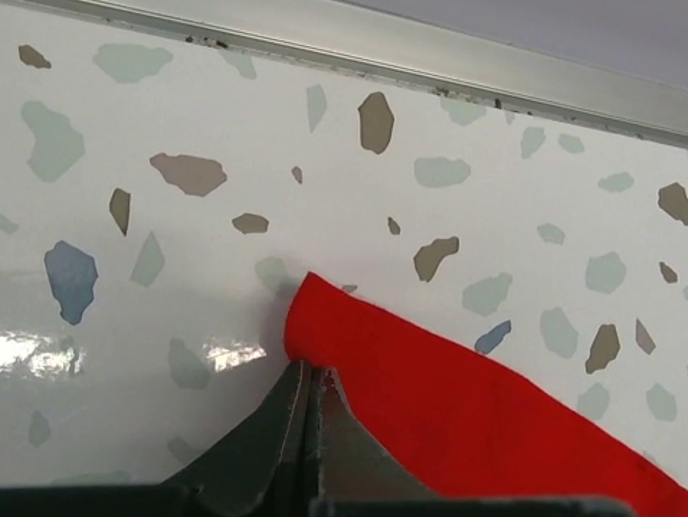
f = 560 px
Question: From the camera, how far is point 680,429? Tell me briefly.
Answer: About 8.1 inches.

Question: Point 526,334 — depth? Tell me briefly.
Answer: Depth: 7.5 inches.

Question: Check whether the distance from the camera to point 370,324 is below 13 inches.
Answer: Yes

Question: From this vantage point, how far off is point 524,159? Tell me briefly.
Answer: I'd say 7.9 inches.

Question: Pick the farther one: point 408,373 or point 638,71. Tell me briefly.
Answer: It's point 638,71.

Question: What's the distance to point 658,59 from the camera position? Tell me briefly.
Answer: Around 9.2 inches.

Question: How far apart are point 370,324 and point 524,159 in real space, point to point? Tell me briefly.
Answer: Just about 3.4 inches.

